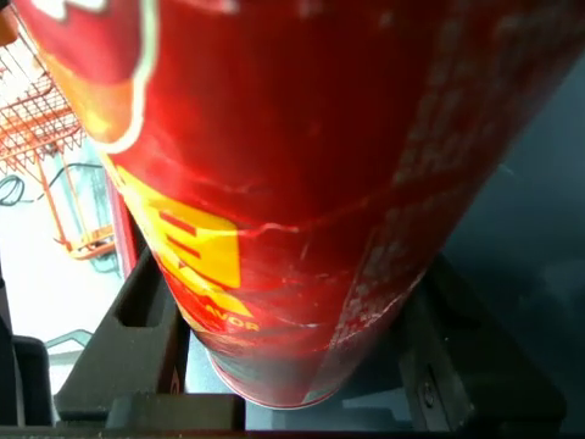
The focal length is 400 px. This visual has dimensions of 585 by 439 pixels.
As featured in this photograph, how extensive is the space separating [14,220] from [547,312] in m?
1.600

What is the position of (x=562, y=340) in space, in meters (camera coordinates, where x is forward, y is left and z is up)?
(0.184, -0.118, -0.053)

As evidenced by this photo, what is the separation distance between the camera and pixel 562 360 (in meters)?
0.181

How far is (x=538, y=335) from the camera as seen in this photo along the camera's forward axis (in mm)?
186

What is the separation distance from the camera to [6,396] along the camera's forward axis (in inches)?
11.66

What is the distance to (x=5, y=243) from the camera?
1288 millimetres

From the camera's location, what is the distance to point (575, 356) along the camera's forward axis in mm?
181

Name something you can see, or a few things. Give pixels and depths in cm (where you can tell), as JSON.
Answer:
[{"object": "cart", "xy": [54, 159], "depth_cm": 141.3}, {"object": "can", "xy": [334, 194]}]

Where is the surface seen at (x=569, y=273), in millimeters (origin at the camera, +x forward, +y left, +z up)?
(196, -129, -25)

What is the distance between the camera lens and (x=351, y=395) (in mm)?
173

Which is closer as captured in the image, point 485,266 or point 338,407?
point 338,407

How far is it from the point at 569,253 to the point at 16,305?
1425 mm

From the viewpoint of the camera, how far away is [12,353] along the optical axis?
12.85 inches

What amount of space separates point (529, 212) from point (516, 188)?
1.5 centimetres

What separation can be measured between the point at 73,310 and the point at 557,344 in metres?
1.278

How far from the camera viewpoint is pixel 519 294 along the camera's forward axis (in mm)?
194
